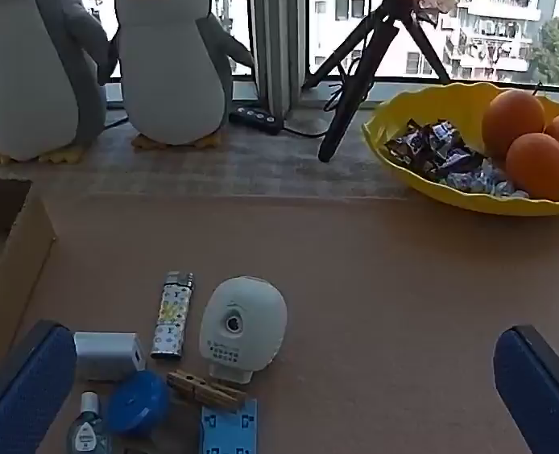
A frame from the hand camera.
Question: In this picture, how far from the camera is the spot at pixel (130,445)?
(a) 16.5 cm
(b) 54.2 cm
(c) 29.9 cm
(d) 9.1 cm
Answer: (c) 29.9 cm

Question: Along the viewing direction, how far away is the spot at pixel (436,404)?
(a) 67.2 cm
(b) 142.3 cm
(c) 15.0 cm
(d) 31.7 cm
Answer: (d) 31.7 cm

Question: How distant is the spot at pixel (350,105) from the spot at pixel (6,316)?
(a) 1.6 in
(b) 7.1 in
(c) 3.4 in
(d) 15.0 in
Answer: (d) 15.0 in

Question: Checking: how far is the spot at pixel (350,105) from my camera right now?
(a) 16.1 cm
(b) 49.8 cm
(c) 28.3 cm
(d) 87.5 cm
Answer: (b) 49.8 cm

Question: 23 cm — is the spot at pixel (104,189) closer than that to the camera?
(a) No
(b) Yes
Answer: (a) No

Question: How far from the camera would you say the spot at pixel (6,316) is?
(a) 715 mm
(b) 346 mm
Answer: (b) 346 mm

